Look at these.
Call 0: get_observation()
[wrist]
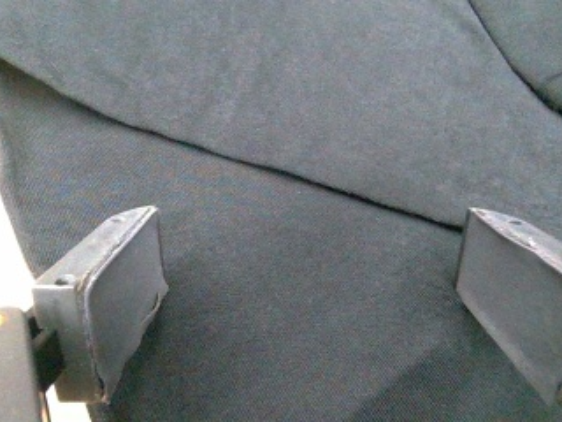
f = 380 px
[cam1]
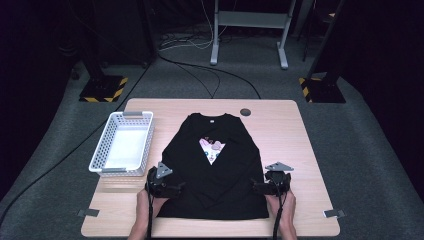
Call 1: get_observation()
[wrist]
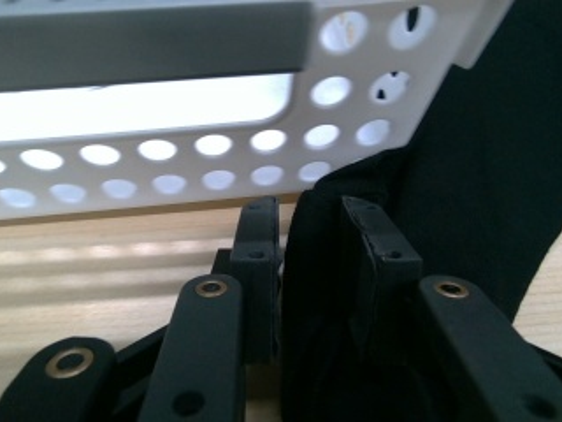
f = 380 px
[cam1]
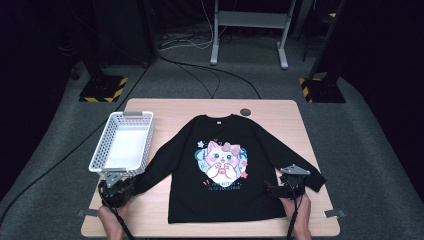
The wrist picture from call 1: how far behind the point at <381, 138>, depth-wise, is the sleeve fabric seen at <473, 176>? 31 mm
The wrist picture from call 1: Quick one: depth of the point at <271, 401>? 88 mm
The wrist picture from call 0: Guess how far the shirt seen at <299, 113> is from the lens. 122 mm
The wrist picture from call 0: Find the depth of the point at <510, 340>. 77 mm
